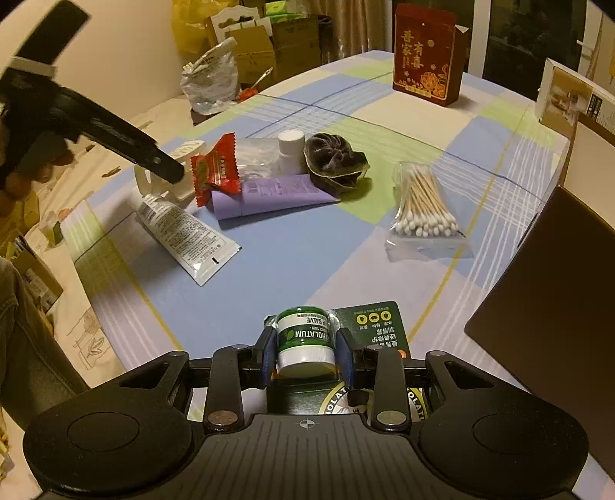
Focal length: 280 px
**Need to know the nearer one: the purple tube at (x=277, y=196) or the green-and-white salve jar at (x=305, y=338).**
The green-and-white salve jar.

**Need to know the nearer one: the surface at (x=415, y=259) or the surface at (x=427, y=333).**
The surface at (x=427, y=333).

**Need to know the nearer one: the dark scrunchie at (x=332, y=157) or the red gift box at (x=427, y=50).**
The dark scrunchie.

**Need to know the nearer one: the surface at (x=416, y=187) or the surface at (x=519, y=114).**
The surface at (x=416, y=187).

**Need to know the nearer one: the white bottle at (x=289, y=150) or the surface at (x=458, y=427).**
The surface at (x=458, y=427).

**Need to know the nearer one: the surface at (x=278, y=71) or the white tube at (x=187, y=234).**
The white tube at (x=187, y=234).

